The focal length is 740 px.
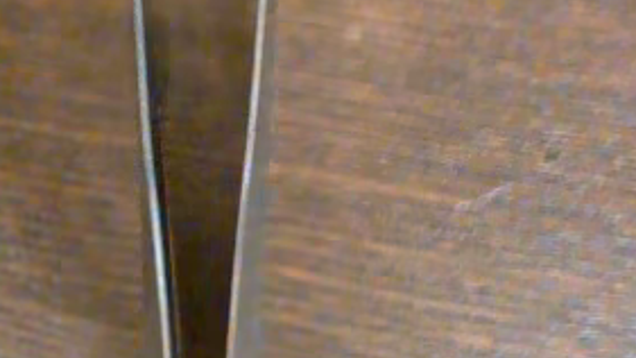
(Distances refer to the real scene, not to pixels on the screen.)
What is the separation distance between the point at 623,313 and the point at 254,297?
53 mm

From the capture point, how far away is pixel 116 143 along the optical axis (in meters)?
0.110

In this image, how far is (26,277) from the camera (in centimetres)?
10.7

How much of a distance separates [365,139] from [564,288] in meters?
0.036

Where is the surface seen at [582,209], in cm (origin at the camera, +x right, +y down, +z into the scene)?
(3.8, 0.4, 11.4)

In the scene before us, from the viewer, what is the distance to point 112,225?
109mm

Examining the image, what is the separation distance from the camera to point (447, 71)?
0.115m

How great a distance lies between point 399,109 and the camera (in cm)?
11.4

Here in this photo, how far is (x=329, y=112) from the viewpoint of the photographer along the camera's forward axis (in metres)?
0.113

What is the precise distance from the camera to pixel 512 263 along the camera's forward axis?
0.370ft

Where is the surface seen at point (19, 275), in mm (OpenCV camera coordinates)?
(-46, 15, 107)

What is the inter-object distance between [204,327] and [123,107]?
36 millimetres

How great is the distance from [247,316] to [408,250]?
0.026 metres

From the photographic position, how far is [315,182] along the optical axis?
0.112m

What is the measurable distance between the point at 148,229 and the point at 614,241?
68 mm

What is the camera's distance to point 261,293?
11.0 centimetres

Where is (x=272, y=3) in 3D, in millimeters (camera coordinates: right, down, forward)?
(-7, -26, 111)
